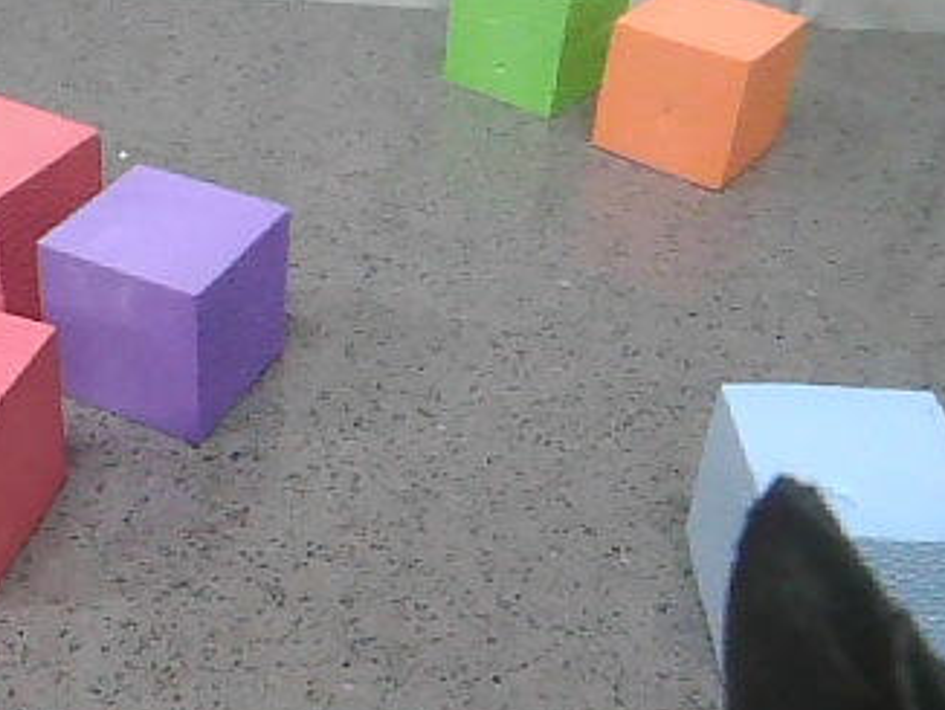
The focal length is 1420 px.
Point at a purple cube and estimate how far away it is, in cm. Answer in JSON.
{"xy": [166, 291], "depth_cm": 43.1}
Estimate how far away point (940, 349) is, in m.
0.519
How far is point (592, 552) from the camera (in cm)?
43.0
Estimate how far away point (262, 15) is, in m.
0.737
